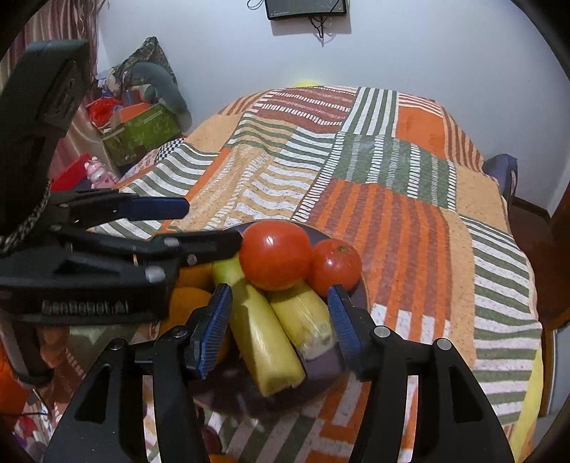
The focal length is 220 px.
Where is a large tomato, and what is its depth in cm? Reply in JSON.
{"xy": [276, 248], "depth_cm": 13.1}
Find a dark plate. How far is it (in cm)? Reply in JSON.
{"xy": [230, 391], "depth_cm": 13.2}
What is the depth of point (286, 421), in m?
0.114
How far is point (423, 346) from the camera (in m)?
0.066
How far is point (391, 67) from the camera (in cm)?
75.6
